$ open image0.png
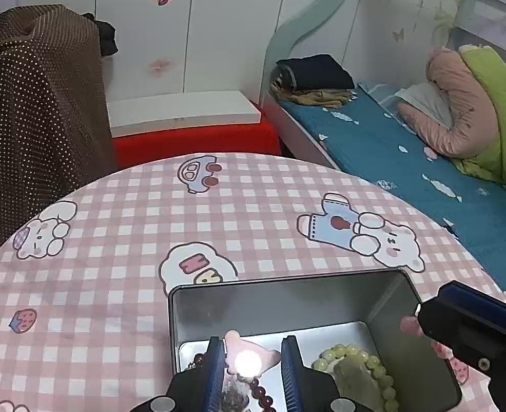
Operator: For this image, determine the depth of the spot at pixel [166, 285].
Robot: 23.4 cm.
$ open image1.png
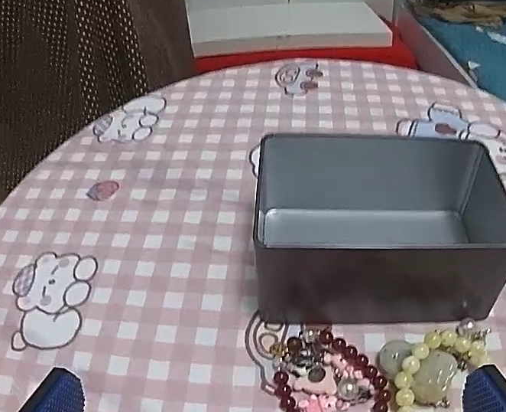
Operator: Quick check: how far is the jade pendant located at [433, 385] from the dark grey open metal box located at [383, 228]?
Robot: 12.5 cm.
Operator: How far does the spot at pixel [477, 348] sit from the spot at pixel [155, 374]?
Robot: 18.0 cm.
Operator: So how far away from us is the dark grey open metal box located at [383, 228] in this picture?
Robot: 32.0 cm.
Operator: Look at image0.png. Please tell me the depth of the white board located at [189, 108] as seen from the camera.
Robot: 127.7 cm.
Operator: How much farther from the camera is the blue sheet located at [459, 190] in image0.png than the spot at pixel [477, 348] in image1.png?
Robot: 79.9 cm.
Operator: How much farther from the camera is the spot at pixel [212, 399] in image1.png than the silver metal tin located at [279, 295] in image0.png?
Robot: 6.2 cm.
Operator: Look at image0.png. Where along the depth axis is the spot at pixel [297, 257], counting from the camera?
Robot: 27.3 cm.
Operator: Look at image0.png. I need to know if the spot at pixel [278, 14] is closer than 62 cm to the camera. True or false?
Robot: False.
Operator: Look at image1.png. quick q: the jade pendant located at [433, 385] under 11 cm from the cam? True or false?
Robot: False.
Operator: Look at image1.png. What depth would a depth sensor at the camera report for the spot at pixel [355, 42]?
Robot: 133.9 cm.
